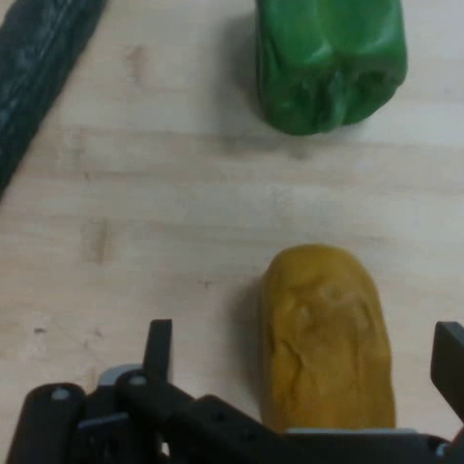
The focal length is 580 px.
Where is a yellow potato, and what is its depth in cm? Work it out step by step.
Position in the image: (326, 333)
Opposite edges: (261, 339), (388, 336)
Span in pixels = sqrt((388 - 261)**2 + (339 - 336)**2) = 127 px
True span ~ 4.7 cm
Depth = focal length * true span / span in pixels = 580 * 4.7 / 127 = 21.5 cm
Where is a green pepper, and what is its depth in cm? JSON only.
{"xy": [330, 59], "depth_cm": 23.4}
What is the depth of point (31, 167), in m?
0.290
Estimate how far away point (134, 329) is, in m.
0.273
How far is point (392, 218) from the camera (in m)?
0.278
